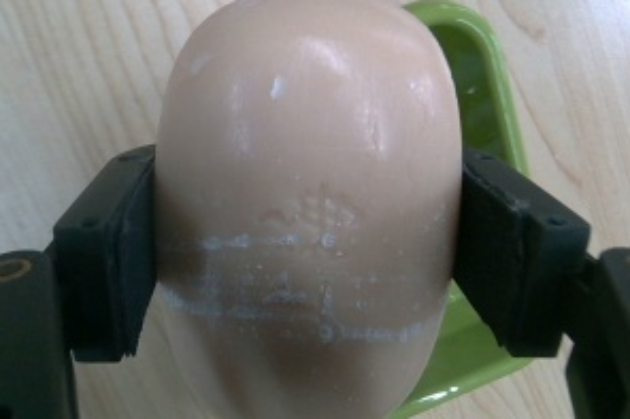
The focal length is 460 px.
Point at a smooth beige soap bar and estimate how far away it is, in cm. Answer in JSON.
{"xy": [307, 149], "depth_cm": 6.7}
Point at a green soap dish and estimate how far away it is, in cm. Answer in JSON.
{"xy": [471, 360], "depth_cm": 16.9}
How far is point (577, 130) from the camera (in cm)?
19.2
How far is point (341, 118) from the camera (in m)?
0.07
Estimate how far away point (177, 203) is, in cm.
7.6
